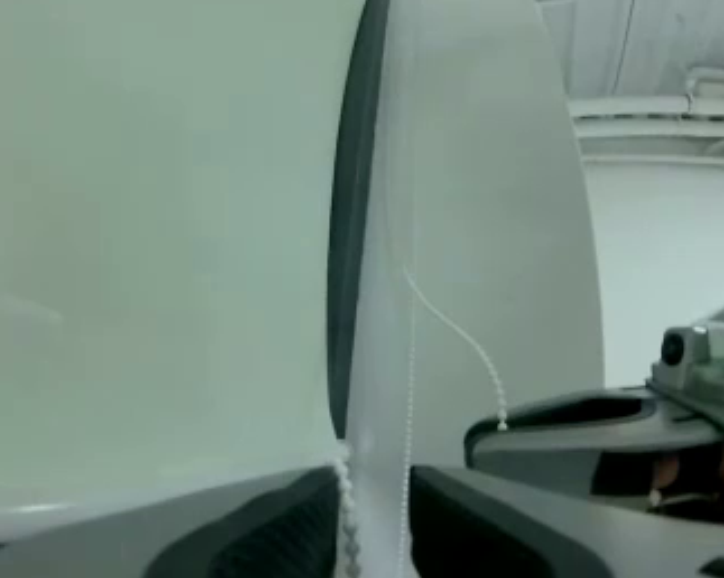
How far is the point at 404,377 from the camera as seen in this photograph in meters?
0.304

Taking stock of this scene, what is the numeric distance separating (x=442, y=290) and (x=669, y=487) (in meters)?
0.240

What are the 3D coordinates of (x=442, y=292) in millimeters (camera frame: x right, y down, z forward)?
(76, 3, 313)

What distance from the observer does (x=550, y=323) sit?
0.870ft

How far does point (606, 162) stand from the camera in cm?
173.9

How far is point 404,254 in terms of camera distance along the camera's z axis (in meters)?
0.341

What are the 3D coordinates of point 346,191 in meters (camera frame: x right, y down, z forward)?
(-0.017, -0.103, 0.349)

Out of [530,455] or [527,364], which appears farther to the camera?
[527,364]

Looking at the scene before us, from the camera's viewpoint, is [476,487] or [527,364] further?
[527,364]

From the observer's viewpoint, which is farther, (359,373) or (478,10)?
(478,10)

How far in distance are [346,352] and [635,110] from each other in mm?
2053

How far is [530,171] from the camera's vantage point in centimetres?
31.2

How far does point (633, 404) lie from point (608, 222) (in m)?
2.007

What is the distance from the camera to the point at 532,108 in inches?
12.98

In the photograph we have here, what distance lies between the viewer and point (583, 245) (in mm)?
271

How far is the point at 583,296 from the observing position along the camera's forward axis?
0.260m

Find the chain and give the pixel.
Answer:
(353, 561)

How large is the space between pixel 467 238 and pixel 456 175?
76mm
